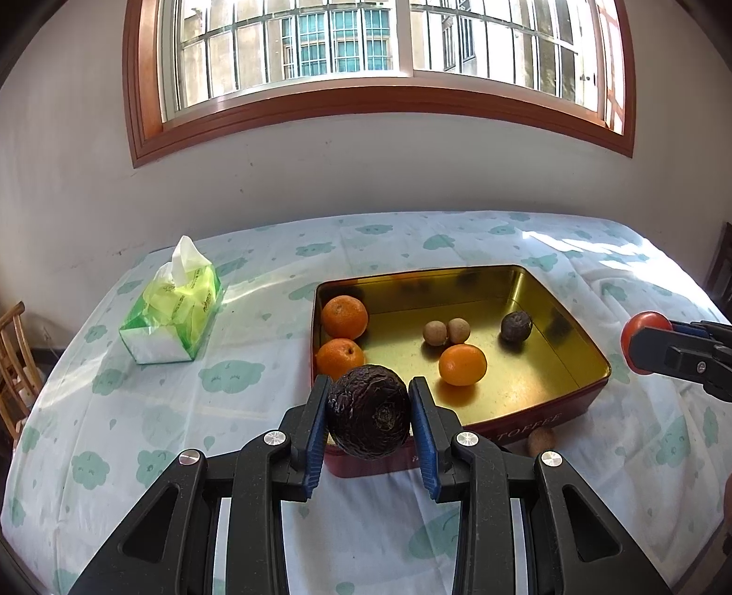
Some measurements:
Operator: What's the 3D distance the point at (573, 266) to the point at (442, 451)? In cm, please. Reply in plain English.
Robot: Measured point to point, the point at (573, 266) and the point at (442, 451) are 40.8 cm apart.
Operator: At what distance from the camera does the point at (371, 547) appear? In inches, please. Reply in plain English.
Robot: In this image, the depth of the point at (371, 547) is roughly 5.1 in.
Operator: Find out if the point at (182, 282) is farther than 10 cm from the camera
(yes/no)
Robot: yes
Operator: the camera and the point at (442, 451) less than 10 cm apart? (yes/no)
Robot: yes
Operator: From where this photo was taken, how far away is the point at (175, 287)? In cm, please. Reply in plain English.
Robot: From the lens, the point at (175, 287) is about 28.2 cm away.
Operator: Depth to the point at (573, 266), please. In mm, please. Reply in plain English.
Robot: The distance from the camera to the point at (573, 266) is 348 mm.
